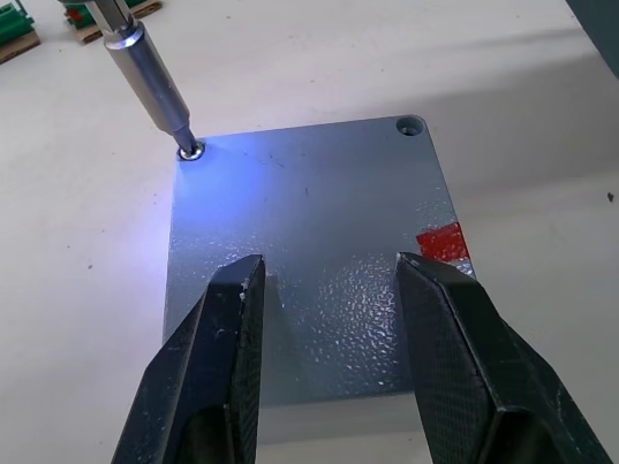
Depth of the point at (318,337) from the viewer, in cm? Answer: I'd estimate 9.6 cm.
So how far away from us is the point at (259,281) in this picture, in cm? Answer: It's roughly 9.5 cm from the lens.
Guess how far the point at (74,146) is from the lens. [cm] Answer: 20.6 cm from the camera.
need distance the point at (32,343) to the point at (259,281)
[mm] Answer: The distance is about 113 mm.
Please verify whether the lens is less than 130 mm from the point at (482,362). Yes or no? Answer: yes
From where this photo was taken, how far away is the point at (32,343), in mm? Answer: It's 157 mm away.
